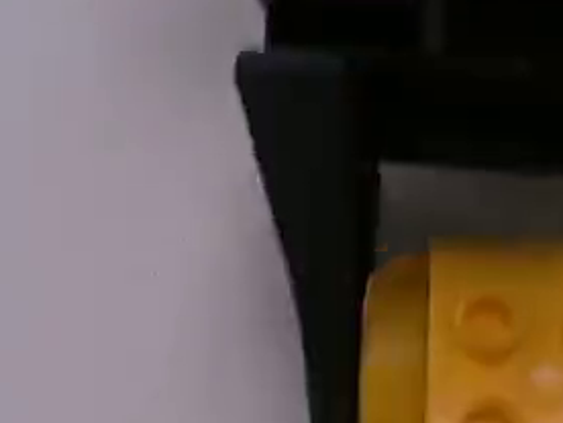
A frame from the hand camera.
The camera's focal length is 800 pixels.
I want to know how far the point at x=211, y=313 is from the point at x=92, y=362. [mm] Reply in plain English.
Estimated: 29 mm.
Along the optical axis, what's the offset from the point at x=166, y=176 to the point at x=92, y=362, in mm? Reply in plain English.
Roughly -33 mm.
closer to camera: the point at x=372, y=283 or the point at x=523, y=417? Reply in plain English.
The closer one is the point at x=523, y=417.
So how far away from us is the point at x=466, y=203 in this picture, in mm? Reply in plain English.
About 198 mm from the camera.
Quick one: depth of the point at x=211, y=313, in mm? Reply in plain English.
Close to 190 mm.
